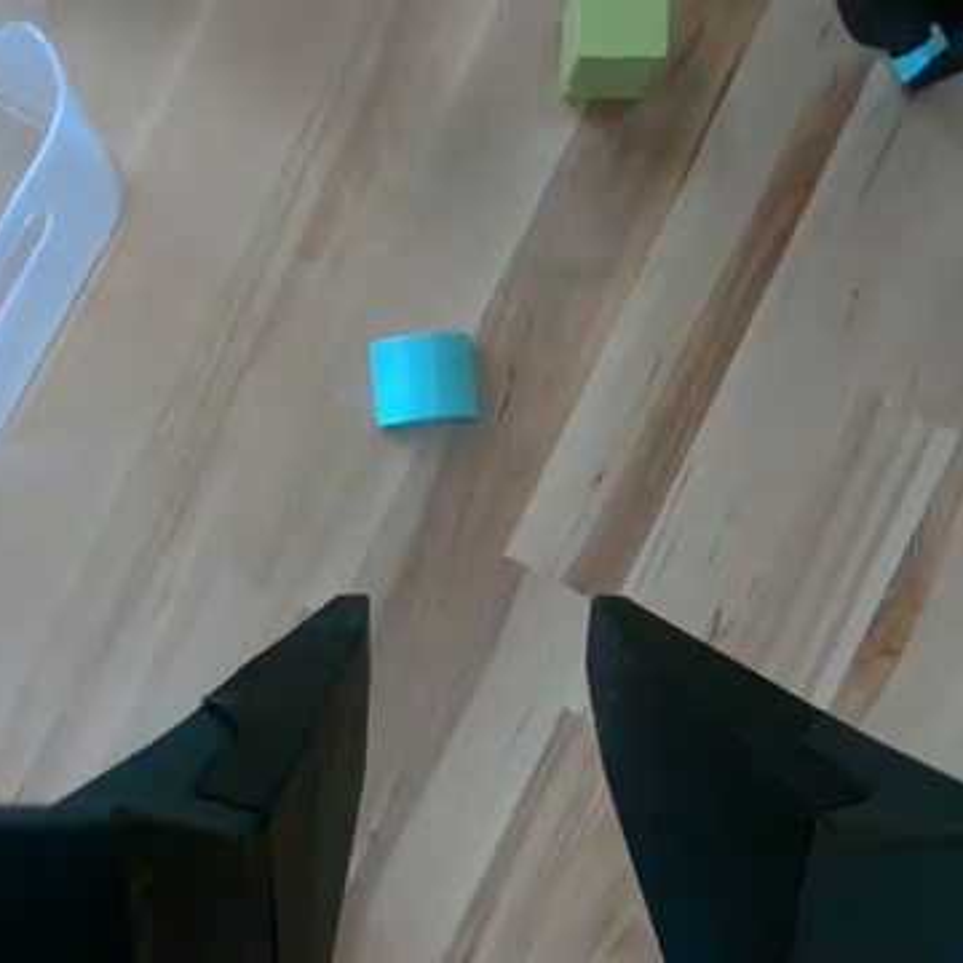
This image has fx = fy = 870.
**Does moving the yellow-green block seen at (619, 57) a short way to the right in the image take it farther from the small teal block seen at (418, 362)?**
yes

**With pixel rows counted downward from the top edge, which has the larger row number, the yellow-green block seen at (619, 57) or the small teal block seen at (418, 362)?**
the small teal block

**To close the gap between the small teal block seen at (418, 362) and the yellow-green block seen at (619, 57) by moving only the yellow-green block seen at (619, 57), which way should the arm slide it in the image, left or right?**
left

